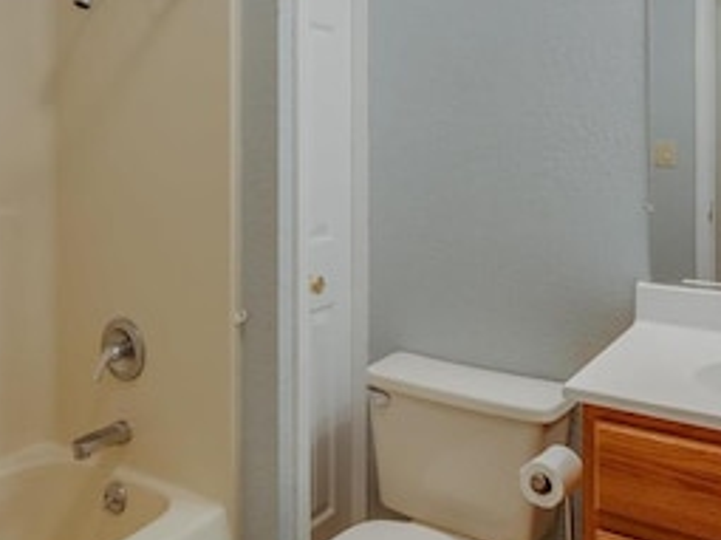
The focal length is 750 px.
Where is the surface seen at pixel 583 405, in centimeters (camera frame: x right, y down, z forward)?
(38, 22, 140)

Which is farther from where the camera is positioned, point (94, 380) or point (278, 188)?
point (94, 380)

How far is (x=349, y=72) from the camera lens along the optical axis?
81.7 inches

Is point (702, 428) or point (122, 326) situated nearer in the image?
point (702, 428)

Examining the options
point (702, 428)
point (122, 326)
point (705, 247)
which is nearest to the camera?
point (702, 428)

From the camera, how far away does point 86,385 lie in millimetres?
2252

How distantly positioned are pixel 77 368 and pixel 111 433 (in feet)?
0.93

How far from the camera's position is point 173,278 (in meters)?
1.98

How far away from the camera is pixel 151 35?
1.91m

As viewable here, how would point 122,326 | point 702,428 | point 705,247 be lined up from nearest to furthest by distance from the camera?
point 702,428 → point 705,247 → point 122,326

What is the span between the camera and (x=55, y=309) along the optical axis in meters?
2.29

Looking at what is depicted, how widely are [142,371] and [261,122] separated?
2.55 ft

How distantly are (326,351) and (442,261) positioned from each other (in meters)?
0.41

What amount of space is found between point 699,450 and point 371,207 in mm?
1113

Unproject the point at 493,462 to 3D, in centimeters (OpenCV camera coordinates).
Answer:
(30, 43, 187)

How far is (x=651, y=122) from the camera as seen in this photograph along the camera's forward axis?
5.73 ft

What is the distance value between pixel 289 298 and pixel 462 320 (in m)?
0.50

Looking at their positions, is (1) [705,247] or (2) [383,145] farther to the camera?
(2) [383,145]

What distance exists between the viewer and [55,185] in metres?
2.22

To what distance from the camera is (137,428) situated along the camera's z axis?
2.12m

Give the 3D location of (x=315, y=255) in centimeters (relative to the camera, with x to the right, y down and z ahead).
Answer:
(-13, -5, 206)

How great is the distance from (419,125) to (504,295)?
0.50 m

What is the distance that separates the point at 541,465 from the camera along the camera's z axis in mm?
1583
